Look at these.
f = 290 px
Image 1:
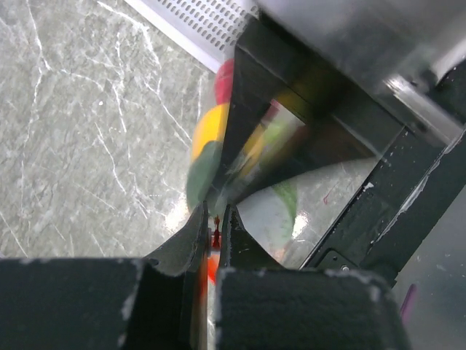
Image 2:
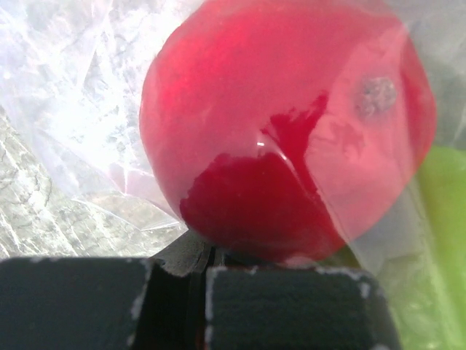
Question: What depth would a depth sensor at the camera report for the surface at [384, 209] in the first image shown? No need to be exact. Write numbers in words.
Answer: Four hundred forty-two millimetres.

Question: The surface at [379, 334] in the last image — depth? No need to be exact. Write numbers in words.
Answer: Twenty-nine millimetres.

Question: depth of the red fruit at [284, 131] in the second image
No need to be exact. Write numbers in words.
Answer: Seventy-four millimetres.

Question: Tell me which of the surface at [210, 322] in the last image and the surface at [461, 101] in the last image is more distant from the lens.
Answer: The surface at [461, 101] in the last image.

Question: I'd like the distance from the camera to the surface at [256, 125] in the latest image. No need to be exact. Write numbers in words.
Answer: Seventy-four millimetres.

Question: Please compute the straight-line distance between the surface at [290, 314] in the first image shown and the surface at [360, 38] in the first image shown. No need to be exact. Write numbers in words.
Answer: Eighty-three millimetres.

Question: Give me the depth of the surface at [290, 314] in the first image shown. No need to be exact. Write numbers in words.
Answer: Thirty millimetres.

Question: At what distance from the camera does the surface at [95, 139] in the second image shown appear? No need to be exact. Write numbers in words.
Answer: One hundred forty-nine millimetres.

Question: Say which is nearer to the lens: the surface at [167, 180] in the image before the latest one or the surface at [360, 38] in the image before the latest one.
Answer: The surface at [360, 38] in the image before the latest one.

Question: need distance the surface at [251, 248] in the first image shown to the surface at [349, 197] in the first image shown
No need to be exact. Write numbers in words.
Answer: Four hundred three millimetres.

